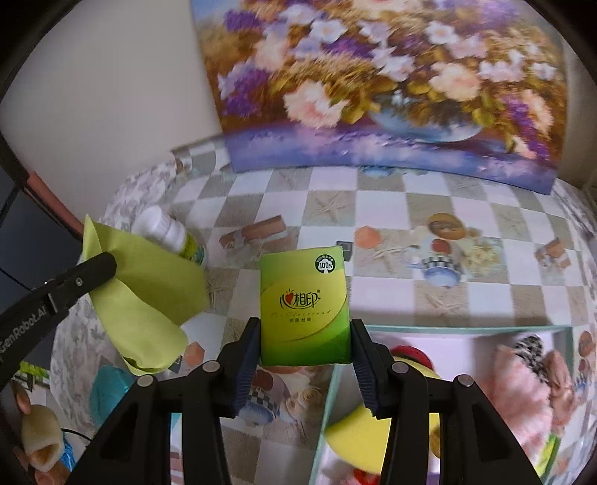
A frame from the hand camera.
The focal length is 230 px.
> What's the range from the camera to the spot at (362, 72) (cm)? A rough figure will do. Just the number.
21
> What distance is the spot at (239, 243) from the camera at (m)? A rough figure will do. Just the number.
0.29
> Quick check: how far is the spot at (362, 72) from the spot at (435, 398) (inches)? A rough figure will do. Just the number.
13
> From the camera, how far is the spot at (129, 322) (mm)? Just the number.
118
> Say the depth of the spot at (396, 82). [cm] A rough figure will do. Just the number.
21
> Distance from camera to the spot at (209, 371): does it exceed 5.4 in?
no
